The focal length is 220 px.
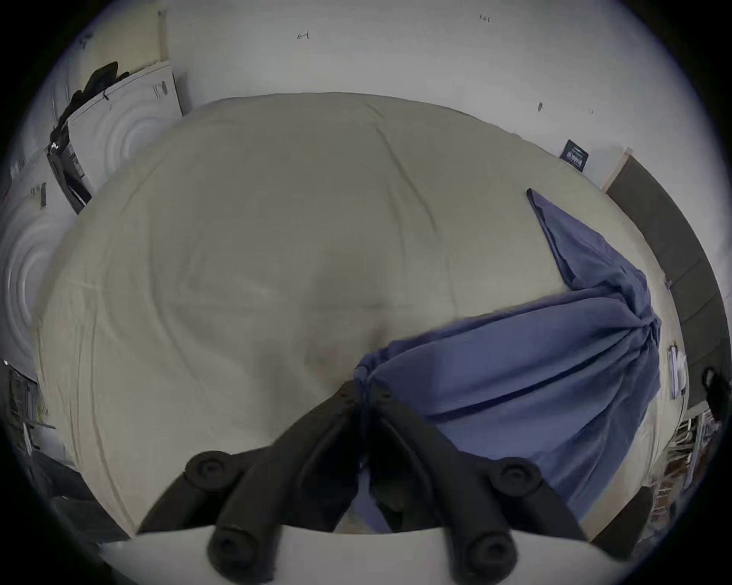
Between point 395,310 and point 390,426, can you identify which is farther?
point 395,310

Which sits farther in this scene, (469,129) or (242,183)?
(469,129)

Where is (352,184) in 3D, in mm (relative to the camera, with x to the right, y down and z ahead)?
(-14, -110, 198)

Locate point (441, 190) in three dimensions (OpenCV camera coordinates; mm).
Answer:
(82, -113, 210)

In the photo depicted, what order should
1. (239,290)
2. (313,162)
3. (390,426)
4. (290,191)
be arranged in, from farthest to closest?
(313,162) > (290,191) > (239,290) > (390,426)

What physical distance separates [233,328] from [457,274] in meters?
0.162

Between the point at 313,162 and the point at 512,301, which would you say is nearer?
the point at 512,301

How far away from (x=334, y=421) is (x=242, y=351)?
0.076 m

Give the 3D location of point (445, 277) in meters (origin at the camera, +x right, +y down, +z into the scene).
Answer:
(0.058, -0.012, 0.152)

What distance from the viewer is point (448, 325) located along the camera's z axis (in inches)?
5.33

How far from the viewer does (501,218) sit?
0.660ft

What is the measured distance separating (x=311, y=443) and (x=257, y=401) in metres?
0.062

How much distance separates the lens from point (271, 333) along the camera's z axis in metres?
0.123

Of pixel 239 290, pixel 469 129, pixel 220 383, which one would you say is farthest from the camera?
pixel 469 129

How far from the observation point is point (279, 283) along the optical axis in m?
0.139

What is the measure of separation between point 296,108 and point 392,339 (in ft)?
1.833

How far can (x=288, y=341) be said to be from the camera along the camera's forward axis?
0.122 meters

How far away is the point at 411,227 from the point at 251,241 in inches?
5.19

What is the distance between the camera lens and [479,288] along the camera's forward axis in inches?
5.92

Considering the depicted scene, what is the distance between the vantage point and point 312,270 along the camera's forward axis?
0.146 meters

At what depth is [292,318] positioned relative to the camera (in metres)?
0.129

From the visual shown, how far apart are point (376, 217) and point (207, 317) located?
15.3 cm

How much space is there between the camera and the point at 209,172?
20.8cm
